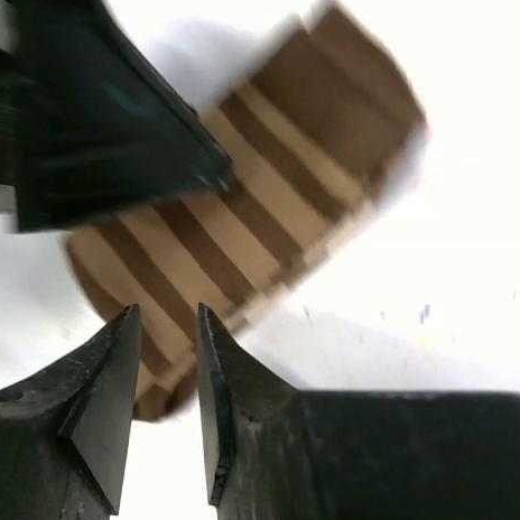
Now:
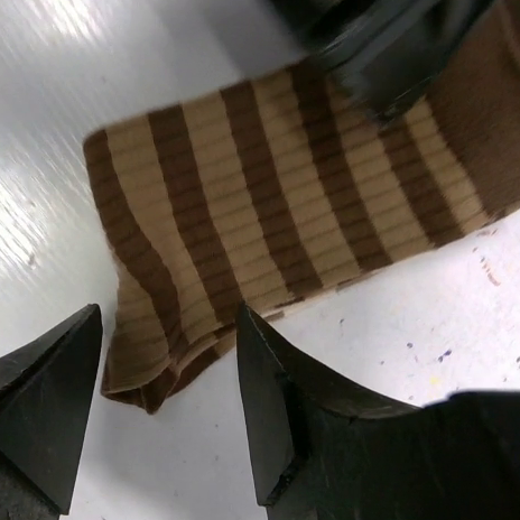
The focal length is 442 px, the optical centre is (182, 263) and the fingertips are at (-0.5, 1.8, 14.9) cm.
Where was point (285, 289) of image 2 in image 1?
[225, 299]
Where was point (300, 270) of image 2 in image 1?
[232, 279]
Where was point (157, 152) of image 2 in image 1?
[111, 247]
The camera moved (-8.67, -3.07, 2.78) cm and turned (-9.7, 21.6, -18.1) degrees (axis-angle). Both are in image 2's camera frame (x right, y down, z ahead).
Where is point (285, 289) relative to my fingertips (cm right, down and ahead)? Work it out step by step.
In image 1: (225, 299)
Lens distortion: small
Without the rotation = (225, 299) rotated by (9.7, -21.6, 18.1) degrees = (56, 209)
Disparity in x = 56 - 285 = -229 px
Pixels from centre = 56 - 182 = -126 px
Depth = (focal length × move right - pixels from centre × move ahead) / disparity = (442 × (-8.67) - (-126) × 2.78) / (-229) = (-3832.14 - (-350.28)) / (-229) = -3481.86 / (-229) = 15.2 cm
Right of the camera = (x - centre x) × depth / focal length = (285 - 182) × 15.2 / 442 = 3.5 cm
Down from the camera = (y - centre y) × depth / focal length = (289 - 263) × 15.2 / 442 = 0.9 cm
From the fingertips = (right, down, depth) - fingertips = (3.5, 0.9, 15.2) - (-0.5, 1.8, 14.9) = (4.0, -0.9, 0.3) cm
Between the fingers? maybe
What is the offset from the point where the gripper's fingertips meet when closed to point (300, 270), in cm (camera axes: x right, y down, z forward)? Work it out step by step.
In image 1: (232, 279)
Lens distortion: small
Without the rotation = (232, 279) rotated by (9.7, -21.6, 18.1) degrees = (69, 192)
Disparity in x = 69 - 300 = -231 px
Pixels from centre = 69 - 182 = -113 px
Depth = (focal length × move right - pixels from centre × move ahead) / disparity = (442 × (-8.67) - (-113) × 2.78) / (-231) = (-3832.14 - (-314.14)) / (-231) = -3518 / (-231) = 15.2 cm
Right of the camera = (x - centre x) × depth / focal length = (300 - 182) × 15.2 / 442 = 4.1 cm
Down from the camera = (y - centre y) × depth / focal length = (270 - 263) × 15.2 / 442 = 0.2 cm
From the fingertips = (right, down, depth) - fingertips = (4.1, 0.2, 15.2) - (-0.5, 1.8, 14.9) = (4.6, -1.6, 0.3) cm
Between the fingers? maybe
